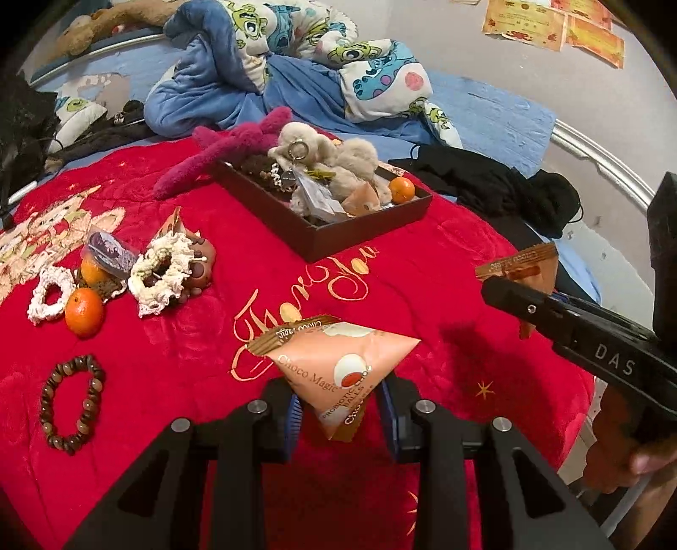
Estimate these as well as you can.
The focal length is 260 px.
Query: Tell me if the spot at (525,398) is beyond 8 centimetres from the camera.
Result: Yep.
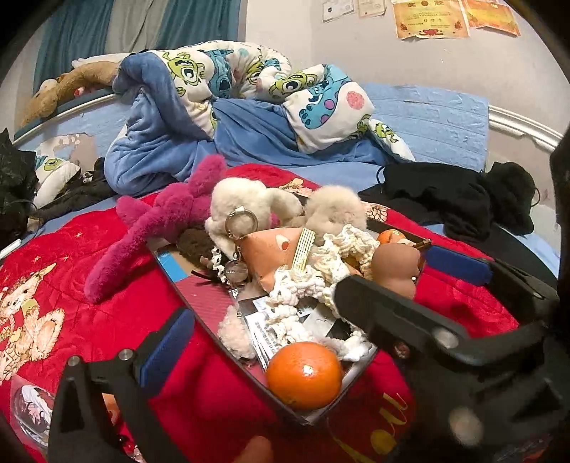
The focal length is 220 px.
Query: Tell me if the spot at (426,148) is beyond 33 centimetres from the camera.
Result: Yep.
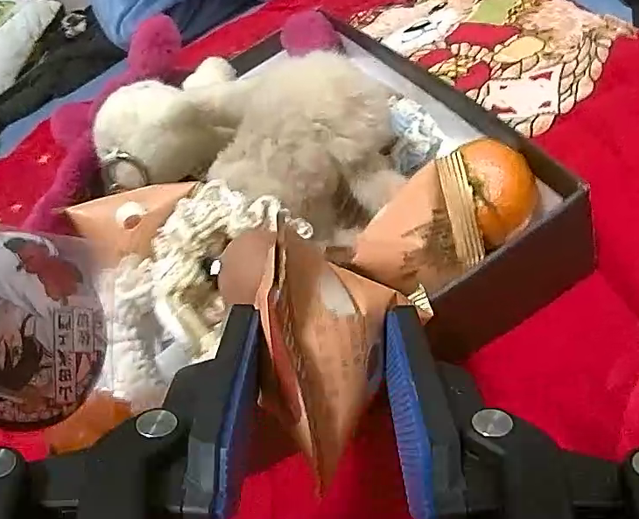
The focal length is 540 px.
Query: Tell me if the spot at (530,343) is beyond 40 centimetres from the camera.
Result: Nope.
